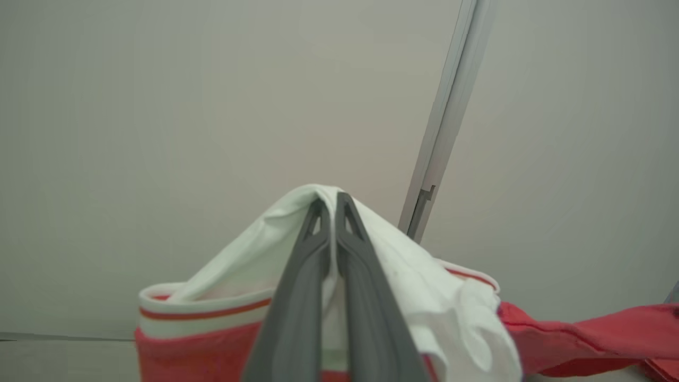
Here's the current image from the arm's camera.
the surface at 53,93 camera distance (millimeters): 396
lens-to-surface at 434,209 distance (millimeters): 588
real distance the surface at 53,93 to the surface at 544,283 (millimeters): 1182
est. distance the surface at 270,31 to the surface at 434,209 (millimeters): 481
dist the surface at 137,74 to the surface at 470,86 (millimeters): 599
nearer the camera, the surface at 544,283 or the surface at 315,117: surface at 315,117
